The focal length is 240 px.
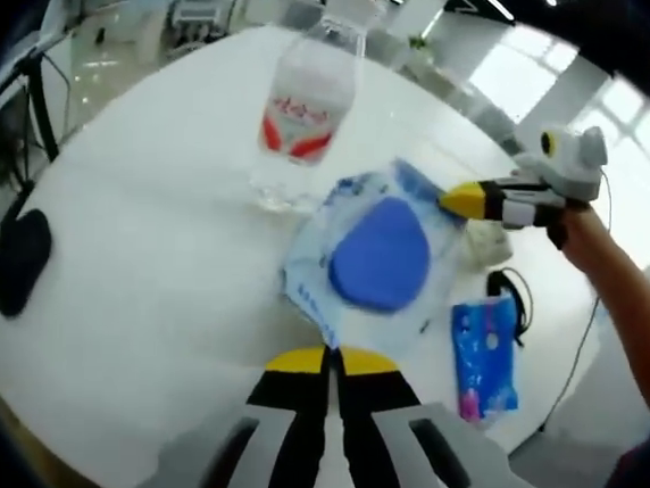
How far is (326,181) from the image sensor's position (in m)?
0.248

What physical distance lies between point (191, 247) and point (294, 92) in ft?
0.415

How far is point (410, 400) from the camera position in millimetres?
65

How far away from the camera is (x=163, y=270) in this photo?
14.1cm

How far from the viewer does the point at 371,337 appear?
0.545ft

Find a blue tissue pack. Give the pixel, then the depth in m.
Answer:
(480, 358), 0.183 m

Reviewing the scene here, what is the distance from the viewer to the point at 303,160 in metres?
0.155

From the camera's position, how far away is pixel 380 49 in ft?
5.049

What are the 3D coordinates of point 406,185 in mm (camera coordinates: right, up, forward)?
(82, 58, 229)

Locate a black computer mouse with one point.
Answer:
[19,262]

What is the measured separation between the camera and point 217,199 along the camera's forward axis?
18.7cm

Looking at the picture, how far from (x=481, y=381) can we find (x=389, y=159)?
0.305 m

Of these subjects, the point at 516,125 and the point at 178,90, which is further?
the point at 516,125

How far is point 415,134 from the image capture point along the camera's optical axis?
1.422 ft

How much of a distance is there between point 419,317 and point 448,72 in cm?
376.1

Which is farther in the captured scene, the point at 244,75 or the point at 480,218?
the point at 244,75

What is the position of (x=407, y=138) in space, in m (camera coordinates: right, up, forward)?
(0.153, 0.198, 0.402)

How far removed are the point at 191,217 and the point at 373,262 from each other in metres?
0.146

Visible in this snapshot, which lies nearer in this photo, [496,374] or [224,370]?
[224,370]

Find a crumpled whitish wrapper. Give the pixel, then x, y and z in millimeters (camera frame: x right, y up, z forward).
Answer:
(490, 241), at (214, 3, 260)

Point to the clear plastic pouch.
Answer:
[380,256]

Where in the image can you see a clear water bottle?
(303, 97)

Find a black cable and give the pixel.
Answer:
(514, 290)
